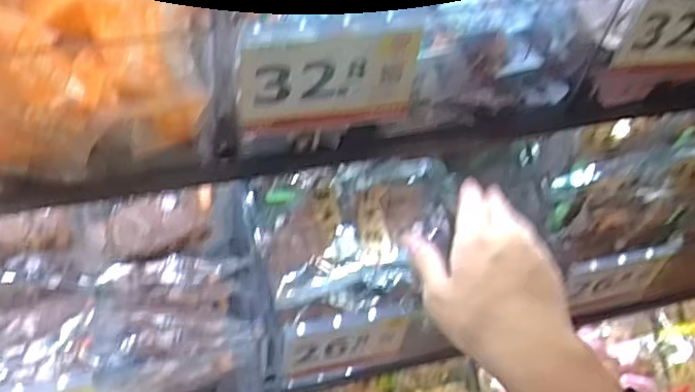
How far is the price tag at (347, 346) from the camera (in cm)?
51.8
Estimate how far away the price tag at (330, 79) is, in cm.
35.8
